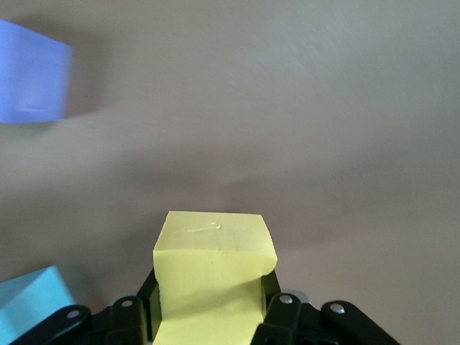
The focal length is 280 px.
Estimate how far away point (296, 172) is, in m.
0.240
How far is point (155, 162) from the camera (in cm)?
23.7
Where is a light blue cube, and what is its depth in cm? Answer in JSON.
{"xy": [36, 61], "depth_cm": 18.9}
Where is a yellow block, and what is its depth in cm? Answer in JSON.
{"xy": [213, 258], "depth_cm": 13.4}
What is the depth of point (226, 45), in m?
0.218
